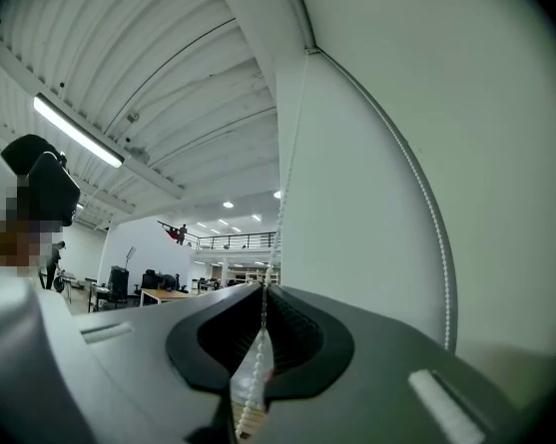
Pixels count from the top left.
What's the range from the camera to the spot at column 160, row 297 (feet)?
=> 7.0 feet.
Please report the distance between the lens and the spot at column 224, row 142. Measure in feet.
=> 4.1 feet.
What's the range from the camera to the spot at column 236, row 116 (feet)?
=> 3.3 feet.
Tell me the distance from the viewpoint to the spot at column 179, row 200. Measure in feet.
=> 6.3 feet.
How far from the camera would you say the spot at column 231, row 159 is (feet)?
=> 4.8 feet.
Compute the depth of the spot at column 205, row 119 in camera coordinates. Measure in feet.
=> 3.3 feet.
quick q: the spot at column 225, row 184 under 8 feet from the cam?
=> Yep.
